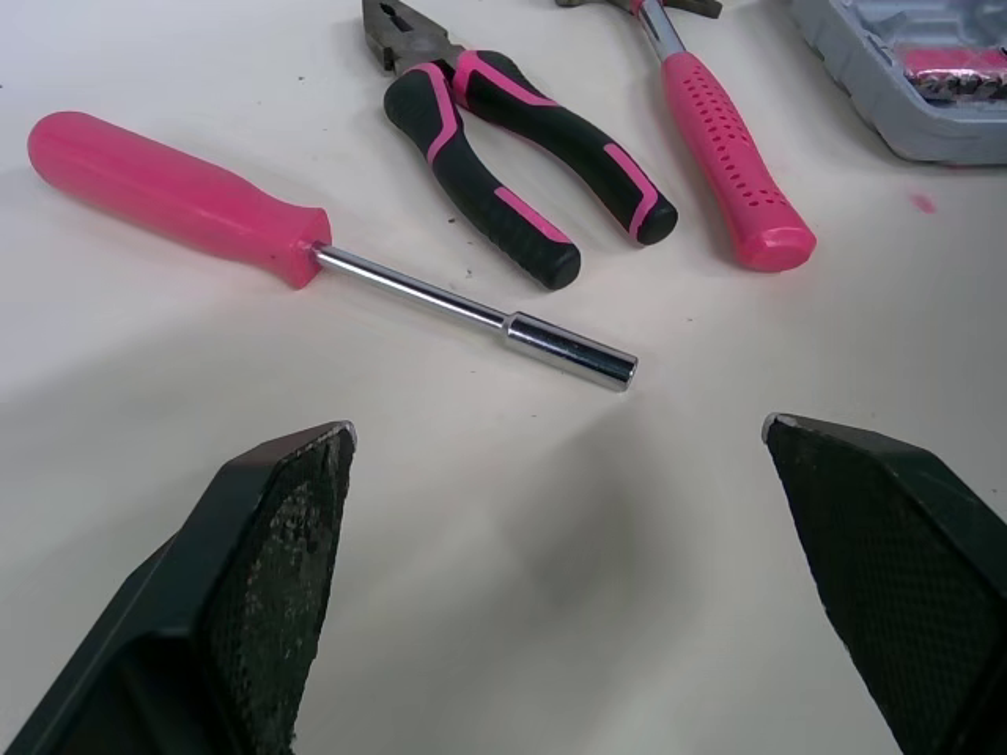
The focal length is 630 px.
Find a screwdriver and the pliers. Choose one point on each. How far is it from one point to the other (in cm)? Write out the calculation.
Screwdriver: pixel (128, 173), depth ≈ 16.3 cm
Pliers: pixel (442, 74), depth ≈ 20.3 cm
Offset in the image plane ≈ 9.1 cm
Depth offset = 20.3 − 16.3 = 4.0 cm
Distance = √(offset in the image plane² + depth offset²) = √(9.1² + 4.0²) = 9.9 cm
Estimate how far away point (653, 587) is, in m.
0.124
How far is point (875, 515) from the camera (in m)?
0.073
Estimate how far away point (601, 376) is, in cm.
15.1
